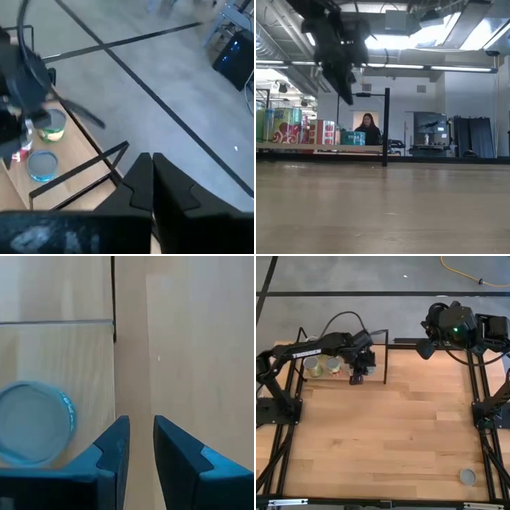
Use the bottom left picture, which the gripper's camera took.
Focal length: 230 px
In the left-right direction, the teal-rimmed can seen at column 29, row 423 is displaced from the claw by 8.1 centimetres left.
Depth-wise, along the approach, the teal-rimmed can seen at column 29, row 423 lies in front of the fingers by 6.2 centimetres.
